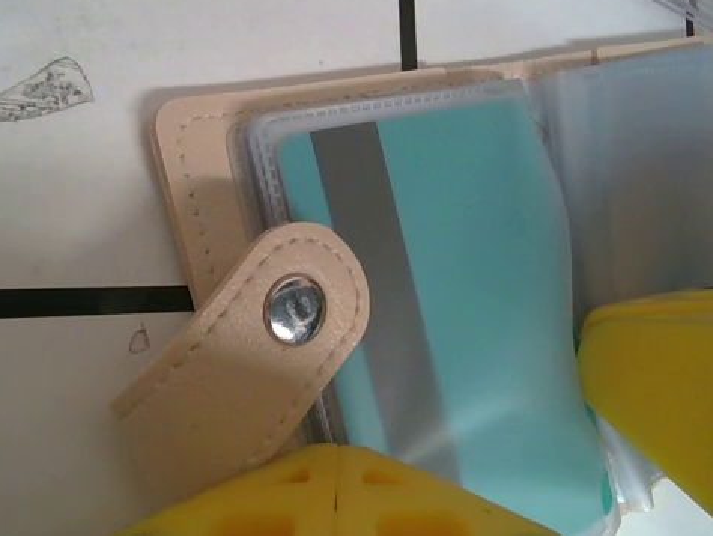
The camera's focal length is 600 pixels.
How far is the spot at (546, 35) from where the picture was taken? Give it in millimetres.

137 millimetres

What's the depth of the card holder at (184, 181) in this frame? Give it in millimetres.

91 millimetres

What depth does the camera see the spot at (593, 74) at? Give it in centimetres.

14.0 centimetres

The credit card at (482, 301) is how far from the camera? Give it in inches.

4.2 inches

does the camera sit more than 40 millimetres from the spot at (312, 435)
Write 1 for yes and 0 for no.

1

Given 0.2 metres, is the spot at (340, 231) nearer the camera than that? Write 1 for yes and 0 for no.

1

